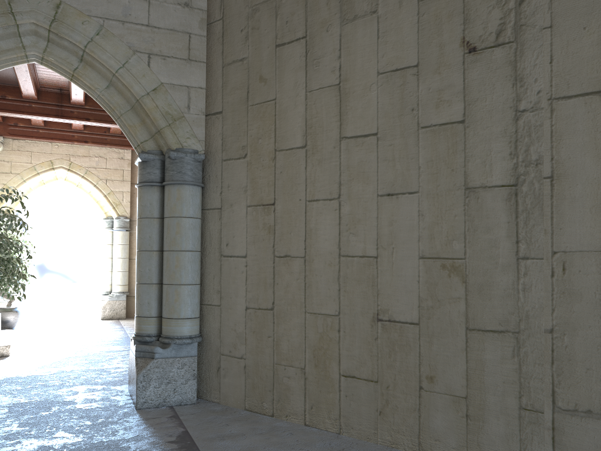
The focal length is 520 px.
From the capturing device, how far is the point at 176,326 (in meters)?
3.55

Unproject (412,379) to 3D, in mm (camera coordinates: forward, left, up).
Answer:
(2706, -585, -676)

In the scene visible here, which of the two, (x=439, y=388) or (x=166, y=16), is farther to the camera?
(x=166, y=16)

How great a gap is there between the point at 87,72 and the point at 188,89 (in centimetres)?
67

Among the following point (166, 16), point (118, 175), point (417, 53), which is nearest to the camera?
point (417, 53)

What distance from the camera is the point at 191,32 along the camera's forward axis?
366 cm

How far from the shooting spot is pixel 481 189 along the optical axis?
8.24 ft

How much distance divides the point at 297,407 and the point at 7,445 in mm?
1591

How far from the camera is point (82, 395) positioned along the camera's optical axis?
3.79m

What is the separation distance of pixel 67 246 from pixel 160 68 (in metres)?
7.78

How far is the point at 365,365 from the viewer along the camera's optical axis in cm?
288

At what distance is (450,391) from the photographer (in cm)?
258

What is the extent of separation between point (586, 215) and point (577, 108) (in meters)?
0.47

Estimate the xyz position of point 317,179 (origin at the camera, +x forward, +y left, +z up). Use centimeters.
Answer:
(313, -10, 42)

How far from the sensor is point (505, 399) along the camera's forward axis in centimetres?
241

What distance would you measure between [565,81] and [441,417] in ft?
5.51

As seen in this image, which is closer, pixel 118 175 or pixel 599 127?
pixel 599 127

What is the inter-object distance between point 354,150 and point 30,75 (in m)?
4.92

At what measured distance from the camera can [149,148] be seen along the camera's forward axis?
12.1 ft

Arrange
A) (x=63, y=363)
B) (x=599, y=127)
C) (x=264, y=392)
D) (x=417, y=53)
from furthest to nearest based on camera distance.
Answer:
(x=63, y=363) → (x=264, y=392) → (x=417, y=53) → (x=599, y=127)

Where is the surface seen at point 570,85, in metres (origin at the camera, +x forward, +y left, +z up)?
(2.28, -1.18, 0.72)

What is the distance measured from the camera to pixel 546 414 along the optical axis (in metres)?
2.30

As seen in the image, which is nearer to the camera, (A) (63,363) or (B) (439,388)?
(B) (439,388)
